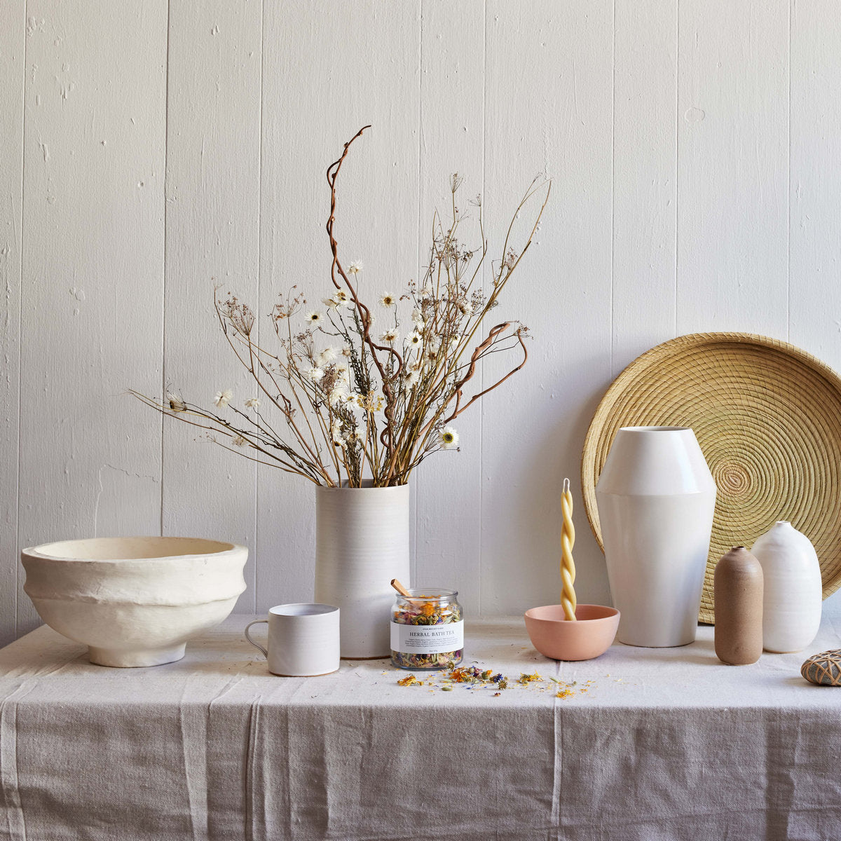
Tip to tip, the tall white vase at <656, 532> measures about 0.29 meters.
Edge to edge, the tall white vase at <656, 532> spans 0.14 meters.
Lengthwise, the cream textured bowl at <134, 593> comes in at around 0.26 meters.
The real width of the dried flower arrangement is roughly 0.58 meters.
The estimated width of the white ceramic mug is 0.11 meters.
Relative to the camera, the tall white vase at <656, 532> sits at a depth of 1.67 meters.
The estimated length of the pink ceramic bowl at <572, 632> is 0.11 meters.
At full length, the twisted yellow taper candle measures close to 0.18 meters.
